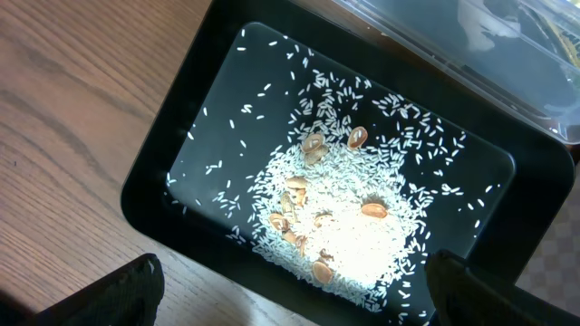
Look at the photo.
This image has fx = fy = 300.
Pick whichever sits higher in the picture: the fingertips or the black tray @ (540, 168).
the black tray @ (540, 168)

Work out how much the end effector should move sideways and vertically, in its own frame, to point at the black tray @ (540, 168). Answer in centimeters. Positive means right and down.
(+18.2, +2.5)

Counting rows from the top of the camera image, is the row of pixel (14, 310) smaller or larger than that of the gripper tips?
larger

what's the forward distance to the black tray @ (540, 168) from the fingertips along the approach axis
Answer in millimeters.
119

